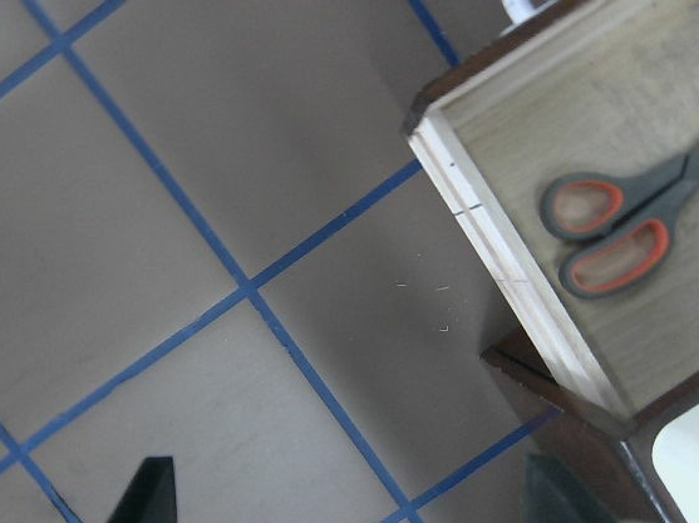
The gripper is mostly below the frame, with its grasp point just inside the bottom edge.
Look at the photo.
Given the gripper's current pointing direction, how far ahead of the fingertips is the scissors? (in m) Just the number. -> 0.198
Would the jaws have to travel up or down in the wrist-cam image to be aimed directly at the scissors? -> up
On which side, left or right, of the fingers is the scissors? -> right
